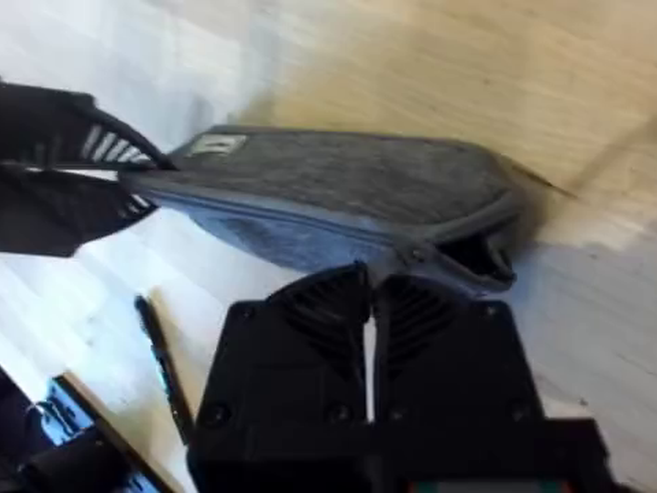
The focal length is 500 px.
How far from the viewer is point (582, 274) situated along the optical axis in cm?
24.1

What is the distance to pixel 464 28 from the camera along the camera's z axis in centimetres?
25.6

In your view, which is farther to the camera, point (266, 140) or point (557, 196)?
point (266, 140)

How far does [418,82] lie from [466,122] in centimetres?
3.6

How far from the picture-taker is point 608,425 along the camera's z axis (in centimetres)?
24.5

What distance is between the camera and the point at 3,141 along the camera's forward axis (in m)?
0.258

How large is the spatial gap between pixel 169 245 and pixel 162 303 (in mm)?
52

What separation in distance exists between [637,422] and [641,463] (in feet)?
0.069

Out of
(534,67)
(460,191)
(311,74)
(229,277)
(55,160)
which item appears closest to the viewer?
(460,191)

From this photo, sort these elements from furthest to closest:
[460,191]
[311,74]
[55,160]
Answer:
[311,74]
[55,160]
[460,191]

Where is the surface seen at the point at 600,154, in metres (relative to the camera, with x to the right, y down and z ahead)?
(0.129, -0.044, 0.229)

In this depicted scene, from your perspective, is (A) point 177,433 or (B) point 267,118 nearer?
(B) point 267,118

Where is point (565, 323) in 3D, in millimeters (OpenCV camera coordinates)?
(122, 40, 250)

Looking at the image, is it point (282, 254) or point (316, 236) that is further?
point (282, 254)

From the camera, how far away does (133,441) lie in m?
0.489

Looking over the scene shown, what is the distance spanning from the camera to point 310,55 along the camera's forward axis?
0.314 m

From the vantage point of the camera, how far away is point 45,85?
1.607 feet

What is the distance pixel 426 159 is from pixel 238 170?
0.320 feet

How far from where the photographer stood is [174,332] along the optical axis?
43.2cm

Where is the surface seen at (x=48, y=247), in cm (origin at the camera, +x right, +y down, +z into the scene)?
(-14.7, 0.0, 27.5)

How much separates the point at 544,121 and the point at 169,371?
356mm

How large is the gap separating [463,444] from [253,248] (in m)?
0.199

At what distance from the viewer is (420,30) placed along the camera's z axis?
0.270m
